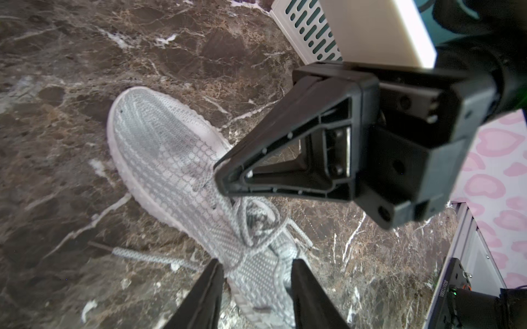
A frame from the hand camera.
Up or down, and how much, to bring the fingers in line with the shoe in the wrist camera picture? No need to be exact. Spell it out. three centimetres up
